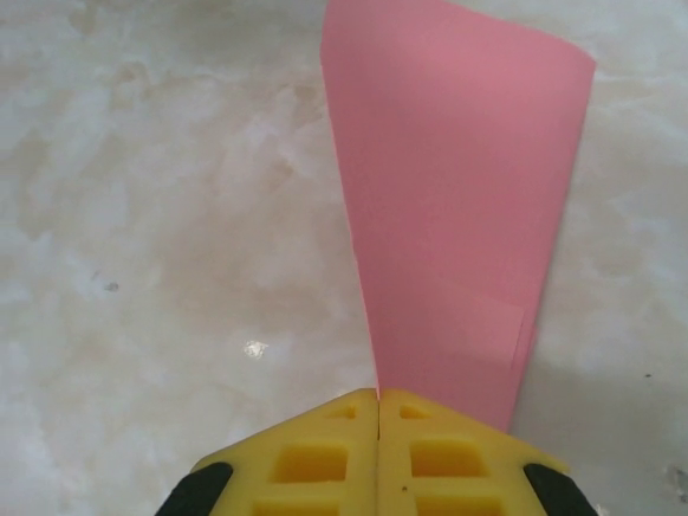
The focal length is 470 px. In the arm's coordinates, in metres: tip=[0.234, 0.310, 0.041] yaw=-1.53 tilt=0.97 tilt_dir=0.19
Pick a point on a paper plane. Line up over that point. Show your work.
Paper plane: at (455, 185)
Going straight down, the gripper lands at: (408, 430)
Error right in the picture ≈ 0.018 m
Error up in the picture ≈ 0.074 m
Picture right, in the arm's axes = (cos(yaw), sin(yaw)) = (cos(-1.53), sin(-1.53)) = (0.041, -0.999)
Picture up, in the arm's axes = (-sin(yaw), cos(yaw)) = (0.999, 0.041)
Move = error right × picture right + error up × picture up = 0.018 × (0.041, -0.999) + 0.074 × (0.999, 0.041) = (0.075, -0.015) m
Target = tip + move = (0.234, 0.310) + (0.075, -0.015) = (0.309, 0.295) m
Length of the move = √(0.075² + (-0.015)²) = 0.076 m
Lined up before moving (within 0.02 m)? 0.076 ≥ 0.02, so no
